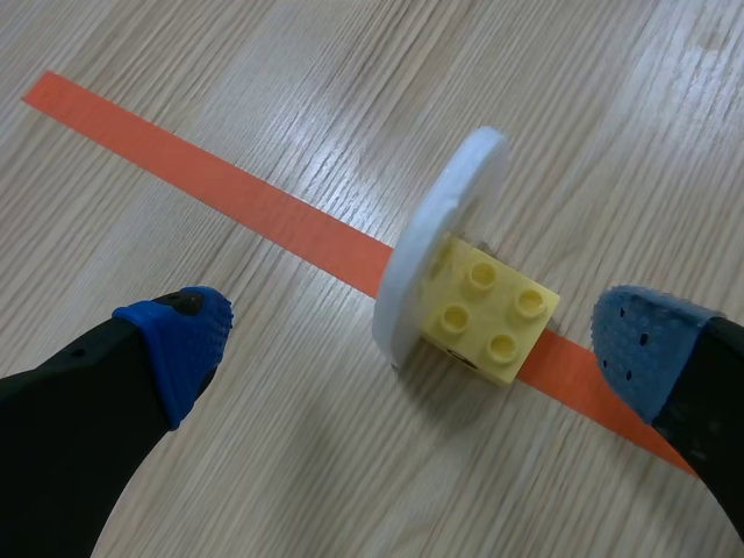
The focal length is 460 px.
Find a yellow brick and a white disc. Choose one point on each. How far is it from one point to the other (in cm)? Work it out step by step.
Yellow brick: at (486, 314), depth ≈ 14.2 cm
White disc: at (469, 185), depth ≈ 9.3 cm
Offset in the image plane ≈ 3.3 cm
Depth offset = 14.2 - 9.3 = 4.9 cm
Straight-line distance = √(offset in the image plane² + depth offset²) = √(3.3² + 4.9²) = 5.9 cm
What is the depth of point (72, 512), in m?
0.069
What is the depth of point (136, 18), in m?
0.233
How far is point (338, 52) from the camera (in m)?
0.205
